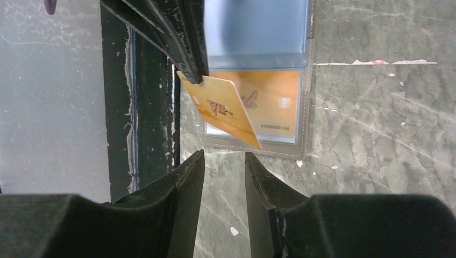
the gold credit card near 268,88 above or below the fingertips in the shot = above
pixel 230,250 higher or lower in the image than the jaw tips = lower
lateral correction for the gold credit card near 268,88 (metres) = 0.04 right
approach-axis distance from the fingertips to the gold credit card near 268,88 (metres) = 0.07
